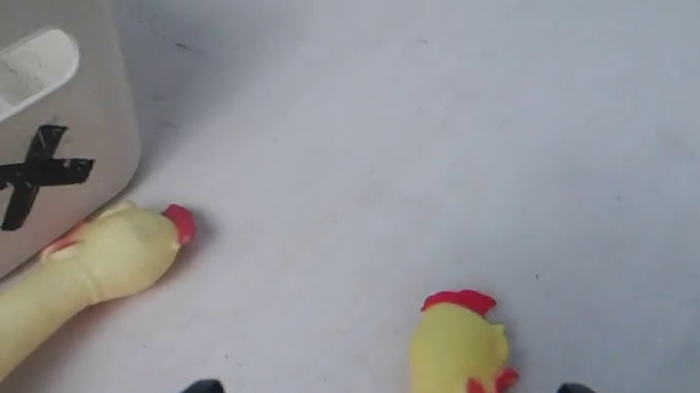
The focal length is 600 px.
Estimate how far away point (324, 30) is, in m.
0.47
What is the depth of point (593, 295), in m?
0.35
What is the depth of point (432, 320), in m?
0.29
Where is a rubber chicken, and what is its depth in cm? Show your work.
Location: (112, 257)
Edges: (59, 239), (99, 302)
Apparent size = √((99 − 59)² + (302 − 239)²) = 75 px
Physical size ≈ 3.7 cm
Depth = focal length × physical size / apparent size = 600 × 3.7 / 75 = 29.6 cm
